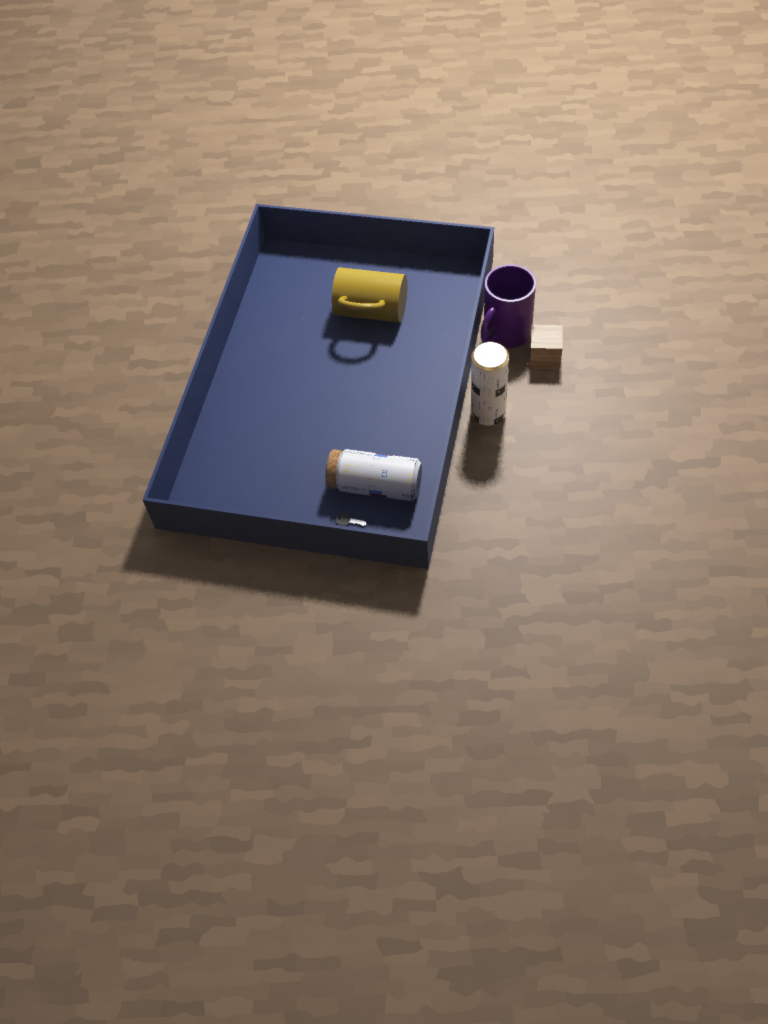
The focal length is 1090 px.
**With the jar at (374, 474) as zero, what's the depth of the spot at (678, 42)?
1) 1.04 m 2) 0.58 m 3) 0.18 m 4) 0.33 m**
2)

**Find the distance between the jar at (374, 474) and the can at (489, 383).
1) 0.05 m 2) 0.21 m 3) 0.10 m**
2)

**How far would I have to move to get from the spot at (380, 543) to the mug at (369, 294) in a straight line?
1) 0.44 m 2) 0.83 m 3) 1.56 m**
1)

